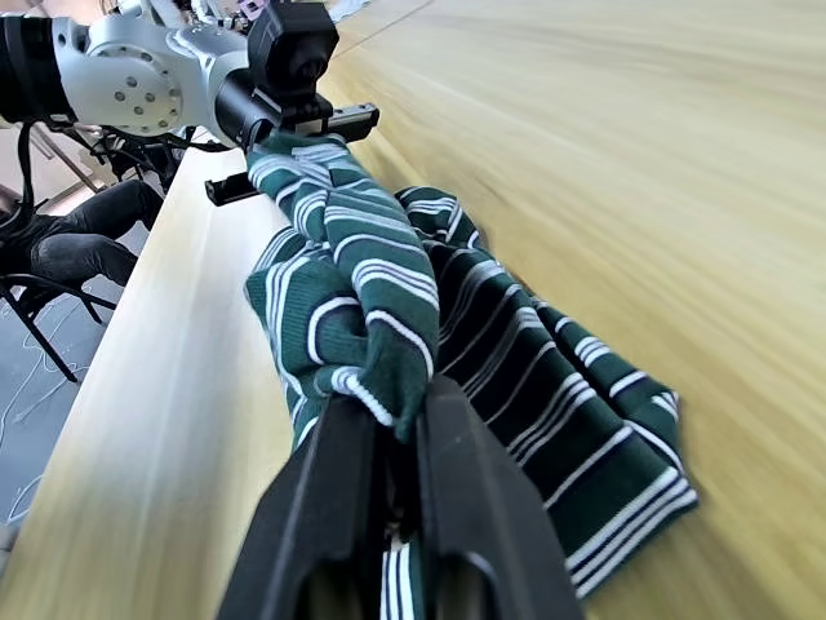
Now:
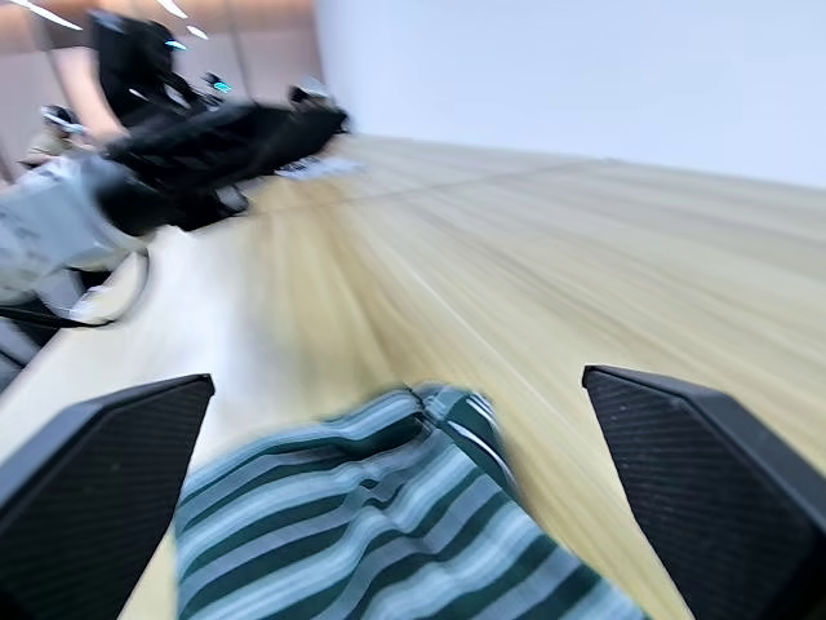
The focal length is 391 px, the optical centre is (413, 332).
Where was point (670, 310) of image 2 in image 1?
[722, 27]
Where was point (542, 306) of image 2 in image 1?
[575, 71]
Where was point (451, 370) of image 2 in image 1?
[480, 157]
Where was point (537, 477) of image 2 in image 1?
[564, 211]
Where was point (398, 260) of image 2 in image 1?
[419, 83]
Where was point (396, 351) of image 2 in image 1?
[427, 161]
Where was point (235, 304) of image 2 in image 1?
hidden
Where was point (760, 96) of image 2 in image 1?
out of view
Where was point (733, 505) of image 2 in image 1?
on the gripper
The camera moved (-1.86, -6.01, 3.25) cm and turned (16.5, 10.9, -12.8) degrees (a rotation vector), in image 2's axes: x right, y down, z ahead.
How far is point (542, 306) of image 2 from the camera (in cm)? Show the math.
In image 1: (575, 71)
Lens distortion: small
Corrected for the turn = (575, 71) rotated by (-16.5, -10.9, 12.8) degrees = (513, 246)
Parallax in y = 246 − 306 = -60 px
Pixels from centre = 246 − 332 = -86 px
Depth = (focal length × move down − pixels from centre × move ahead) ÷ parallax = (391 × (-6.01) − (-86) × 3.25) ÷ (-60) = (-2349.91 − (-279.5)) ÷ (-60) = -2070.41 ÷ (-60) = 34.5 cm
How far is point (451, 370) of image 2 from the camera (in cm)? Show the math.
In image 1: (480, 157)
Lens distortion: small
Corrected for the turn = (480, 157) rotated by (-16.5, -10.9, 12.8) degrees = (425, 290)
Parallax in y = 290 − 370 = -80 px
Pixels from centre = 290 − 332 = -42 px
Depth = (focal length × move down − pixels from centre × move ahead) ÷ parallax = (391 × (-6.01) − (-42) × 3.25) ÷ (-80) = (-2349.91 − (-136.5)) ÷ (-80) = -2213.41 ÷ (-80) = 27.7 cm
